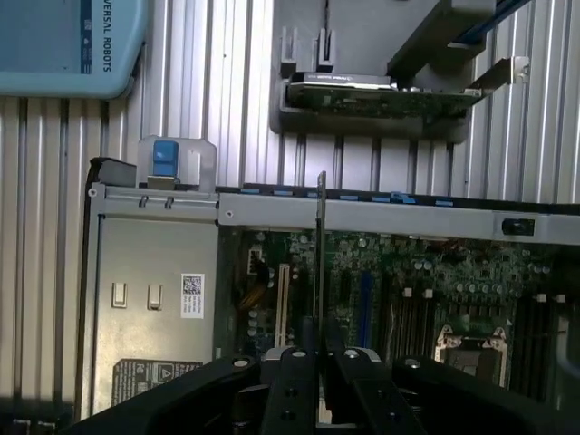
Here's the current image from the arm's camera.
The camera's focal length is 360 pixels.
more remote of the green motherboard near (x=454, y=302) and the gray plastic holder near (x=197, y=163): the green motherboard
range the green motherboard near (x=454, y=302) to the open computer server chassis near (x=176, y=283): 284 mm
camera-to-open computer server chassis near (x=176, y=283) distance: 201 mm
